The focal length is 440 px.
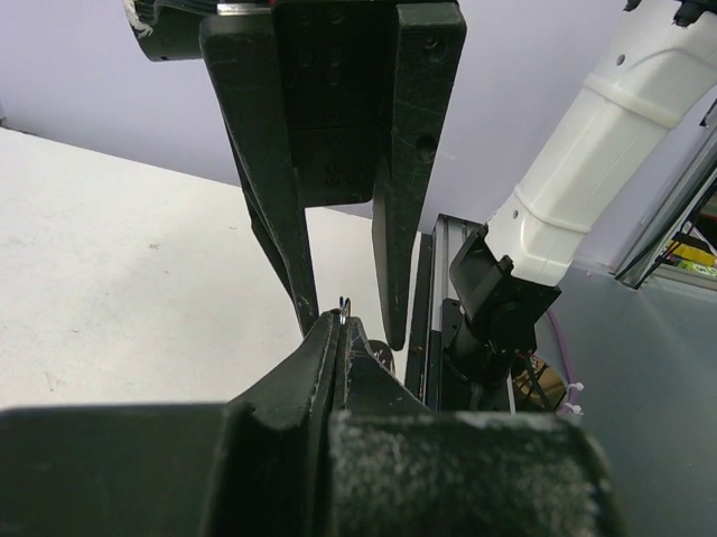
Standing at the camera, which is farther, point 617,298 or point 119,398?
point 617,298

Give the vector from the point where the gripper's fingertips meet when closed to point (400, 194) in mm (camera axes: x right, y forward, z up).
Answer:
(21, 11, 46)

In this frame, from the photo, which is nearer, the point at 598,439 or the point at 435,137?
the point at 435,137

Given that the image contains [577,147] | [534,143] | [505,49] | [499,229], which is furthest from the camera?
[534,143]

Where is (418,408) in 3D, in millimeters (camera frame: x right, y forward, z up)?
(11, 76, -23)

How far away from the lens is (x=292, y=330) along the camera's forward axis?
45.9 cm

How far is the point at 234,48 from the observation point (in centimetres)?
12.5

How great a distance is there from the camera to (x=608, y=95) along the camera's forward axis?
27.8cm

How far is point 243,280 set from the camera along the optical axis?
50.4 cm

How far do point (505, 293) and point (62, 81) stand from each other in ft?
2.363

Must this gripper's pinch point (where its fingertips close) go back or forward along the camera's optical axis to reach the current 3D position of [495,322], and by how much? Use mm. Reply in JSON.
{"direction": "forward", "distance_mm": 205}

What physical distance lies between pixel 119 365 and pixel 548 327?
18.68 inches

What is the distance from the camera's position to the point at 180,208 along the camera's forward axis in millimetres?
591

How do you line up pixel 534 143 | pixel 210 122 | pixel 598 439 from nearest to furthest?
1. pixel 598 439
2. pixel 534 143
3. pixel 210 122

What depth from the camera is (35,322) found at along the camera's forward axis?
1.333 ft

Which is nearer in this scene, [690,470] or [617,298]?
[690,470]

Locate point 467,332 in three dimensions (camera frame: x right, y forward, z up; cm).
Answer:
(10.5, 41.3, -5.6)

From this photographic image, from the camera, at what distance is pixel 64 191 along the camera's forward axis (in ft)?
1.889

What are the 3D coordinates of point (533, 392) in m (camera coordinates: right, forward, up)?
(0.183, 0.452, -0.123)

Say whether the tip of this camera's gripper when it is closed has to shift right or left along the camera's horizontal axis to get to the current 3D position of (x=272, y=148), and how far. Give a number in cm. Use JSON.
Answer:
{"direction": "left", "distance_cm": 2.3}

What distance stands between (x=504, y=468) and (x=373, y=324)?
0.458 m

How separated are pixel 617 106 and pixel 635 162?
0.139ft

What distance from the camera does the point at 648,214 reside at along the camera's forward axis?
62.0 centimetres

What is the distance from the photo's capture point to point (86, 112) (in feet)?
2.257

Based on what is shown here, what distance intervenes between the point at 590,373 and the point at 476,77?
0.391 meters

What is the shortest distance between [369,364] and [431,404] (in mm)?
335

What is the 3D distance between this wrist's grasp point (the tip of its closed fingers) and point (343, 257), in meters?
0.424
